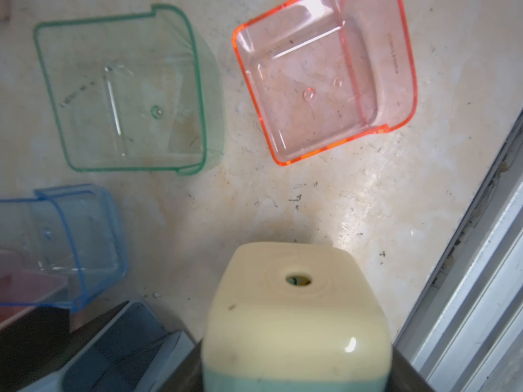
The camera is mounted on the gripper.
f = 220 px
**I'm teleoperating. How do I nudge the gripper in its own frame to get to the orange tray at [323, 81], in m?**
right: 0.017, up: 0.091, forward: 0.058

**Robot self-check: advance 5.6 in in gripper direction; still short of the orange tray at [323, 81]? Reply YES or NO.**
NO.

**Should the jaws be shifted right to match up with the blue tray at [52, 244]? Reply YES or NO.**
NO.

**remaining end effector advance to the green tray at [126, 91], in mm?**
56

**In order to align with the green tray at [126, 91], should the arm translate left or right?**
left

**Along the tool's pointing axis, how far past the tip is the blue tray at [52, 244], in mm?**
38

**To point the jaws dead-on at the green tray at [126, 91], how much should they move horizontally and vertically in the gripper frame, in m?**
left: 0.078, up: 0.087

